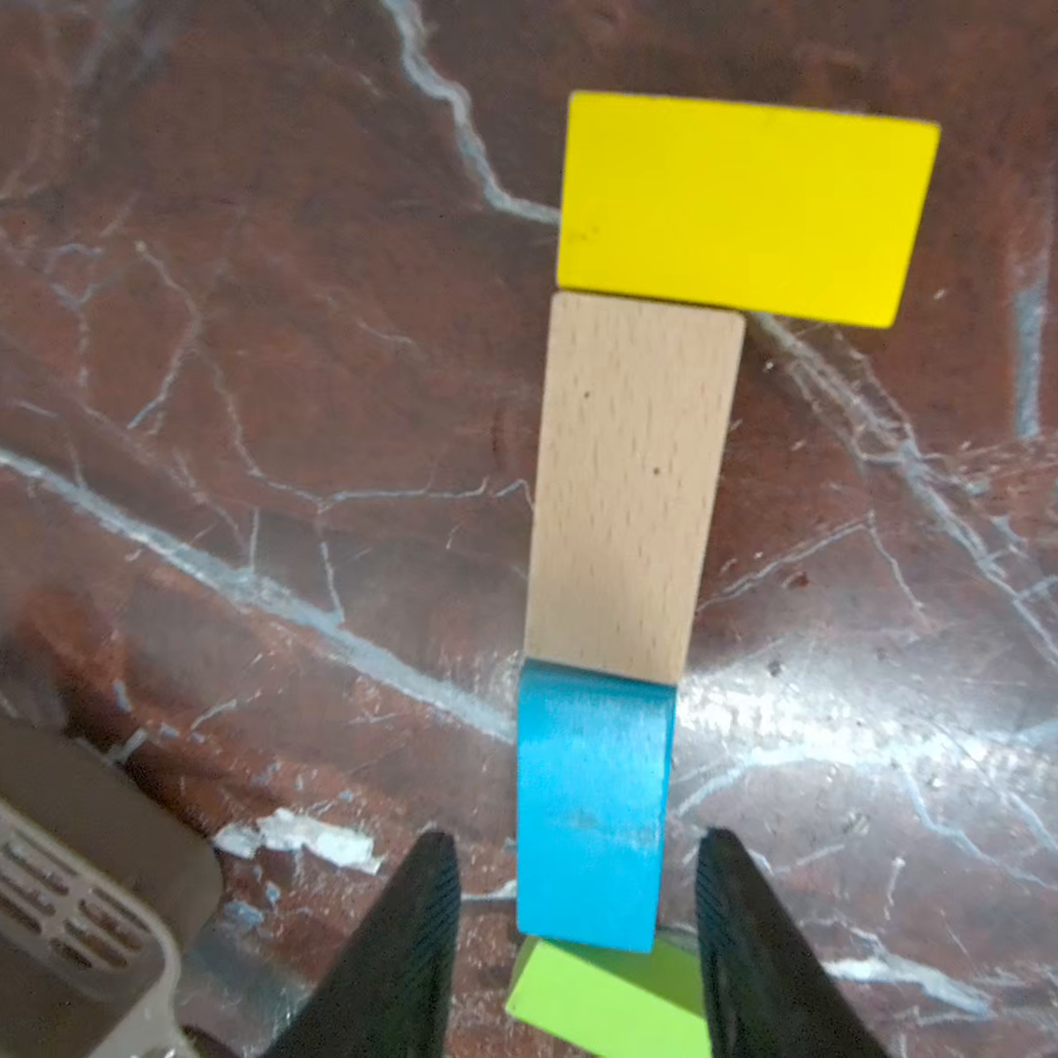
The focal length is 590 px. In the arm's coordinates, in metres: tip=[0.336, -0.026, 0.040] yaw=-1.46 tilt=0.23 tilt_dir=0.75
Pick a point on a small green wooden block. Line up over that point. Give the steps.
Small green wooden block: pixel (612, 1001)
Spot straight below the gripper: (591, 779)
Error right in the picture ≈ 0.005 m
Error up in the picture ≈ -0.058 m
Picture right, in the arm's axes = (cos(yaw), sin(yaw)) = (cos(-1.46), sin(-1.46)) = (0.111, -0.994)
Picture up, in the arm's axes = (-sin(yaw), cos(yaw)) = (0.994, 0.111)
Move = error right × picture right + error up × picture up = 0.005 × (0.111, -0.994) + (-0.058) × (0.994, 0.111) = (-0.057, -0.011) m
New position = tip + move = (0.336, -0.026) + (-0.057, -0.011) = (0.279, -0.037) m
Distance to move = √((-0.057)² + (-0.011)²) = 0.058 m
Lined up already (within 0.02 m)? 0.058 ≥ 0.02, so no
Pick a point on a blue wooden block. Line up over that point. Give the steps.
Blue wooden block: pixel (594, 729)
Spot straight below the gripper: (591, 779)
Error right in the picture ≈ 0.000 m
Error up in the picture ≈ 0.011 m
Picture right, in the arm's axes = (cos(yaw), sin(yaw)) = (cos(-1.46), sin(-1.46)) = (0.111, -0.994)
Picture up, in the arm's axes = (-sin(yaw), cos(yaw)) = (0.994, 0.111)
Move = error right × picture right + error up × picture up = 0.000 × (0.111, -0.994) + 0.011 × (0.994, 0.111) = (0.011, 0.001) m
New position = tip + move = (0.336, -0.026) + (0.011, 0.001) = (0.347, -0.025) m
Distance to move = √(0.011² + 0.001²) = 0.011 m
Lined up already (within 0.02 m)? 0.011 < 0.02, so yes
